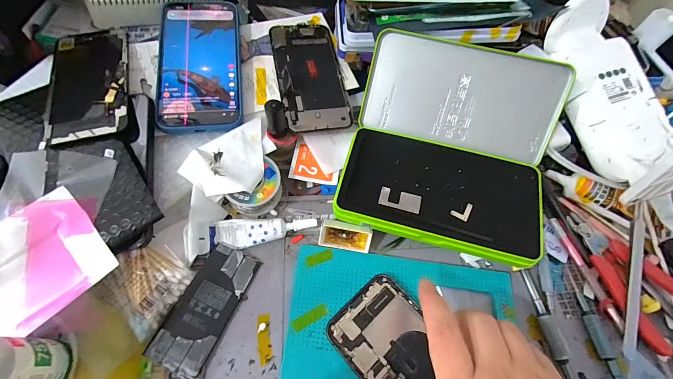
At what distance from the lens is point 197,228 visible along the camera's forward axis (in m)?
0.274

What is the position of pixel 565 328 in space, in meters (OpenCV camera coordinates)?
(0.205, 0.124, 0.272)

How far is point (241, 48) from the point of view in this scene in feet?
1.133

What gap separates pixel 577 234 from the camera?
0.301 meters

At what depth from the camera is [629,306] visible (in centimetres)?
26.7

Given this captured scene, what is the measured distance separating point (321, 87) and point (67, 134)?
0.237 metres

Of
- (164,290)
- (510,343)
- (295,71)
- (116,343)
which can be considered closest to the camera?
(510,343)

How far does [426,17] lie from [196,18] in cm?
25.0

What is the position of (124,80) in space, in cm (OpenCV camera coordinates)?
(-20.3, -10.4, 29.2)

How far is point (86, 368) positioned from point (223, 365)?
0.090 meters

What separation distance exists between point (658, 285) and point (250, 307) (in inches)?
14.73

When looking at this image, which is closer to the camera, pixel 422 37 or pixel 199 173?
pixel 199 173

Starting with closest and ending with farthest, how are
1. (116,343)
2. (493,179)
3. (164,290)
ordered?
(116,343)
(164,290)
(493,179)

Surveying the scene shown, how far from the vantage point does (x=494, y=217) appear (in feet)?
0.940

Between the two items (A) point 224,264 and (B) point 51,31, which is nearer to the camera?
(A) point 224,264

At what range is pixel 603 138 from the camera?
0.311 meters

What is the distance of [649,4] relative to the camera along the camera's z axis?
1.540 ft

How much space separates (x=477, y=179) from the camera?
12.07 inches

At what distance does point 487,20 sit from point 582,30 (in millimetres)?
109

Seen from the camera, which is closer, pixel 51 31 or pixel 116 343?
pixel 116 343

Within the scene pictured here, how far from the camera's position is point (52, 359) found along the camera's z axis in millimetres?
200

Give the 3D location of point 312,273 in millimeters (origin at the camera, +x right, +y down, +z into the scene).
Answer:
(-22, 76, 279)

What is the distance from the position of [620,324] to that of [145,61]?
52.0 cm
